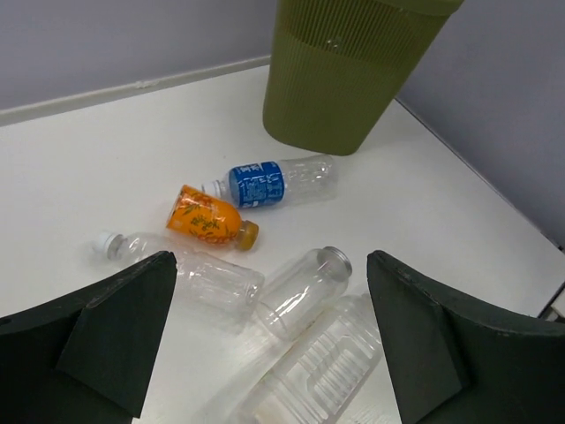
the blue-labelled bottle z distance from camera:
0.51 metres
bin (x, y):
(344, 71)
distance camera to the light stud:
Not in view
